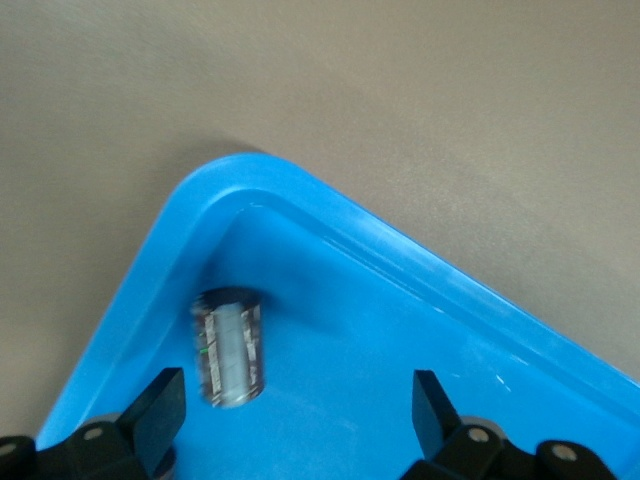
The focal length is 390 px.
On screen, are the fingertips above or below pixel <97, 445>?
above
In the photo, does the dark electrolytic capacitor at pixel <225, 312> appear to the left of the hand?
yes
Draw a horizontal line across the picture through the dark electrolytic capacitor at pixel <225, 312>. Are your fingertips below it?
yes
